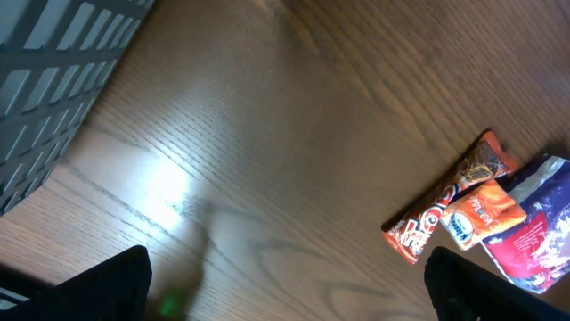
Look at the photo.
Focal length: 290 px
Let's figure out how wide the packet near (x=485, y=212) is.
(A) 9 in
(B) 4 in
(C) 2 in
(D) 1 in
C
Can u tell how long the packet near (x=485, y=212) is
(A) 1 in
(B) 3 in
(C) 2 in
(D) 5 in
B
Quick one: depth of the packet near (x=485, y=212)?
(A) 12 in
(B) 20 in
A
